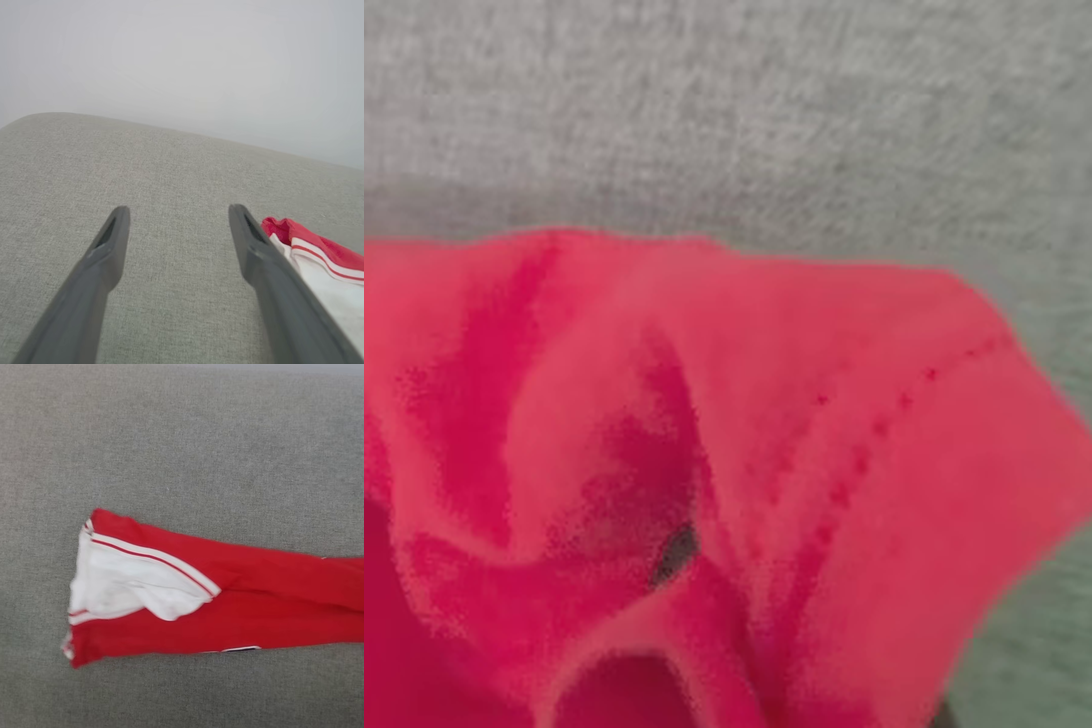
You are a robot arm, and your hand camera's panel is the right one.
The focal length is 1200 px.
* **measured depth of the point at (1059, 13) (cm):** 11.1
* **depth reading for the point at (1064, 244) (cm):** 11.1
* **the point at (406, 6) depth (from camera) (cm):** 13.7
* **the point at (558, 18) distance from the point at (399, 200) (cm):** 2.8
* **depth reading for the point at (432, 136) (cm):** 13.6
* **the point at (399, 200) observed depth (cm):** 13.8
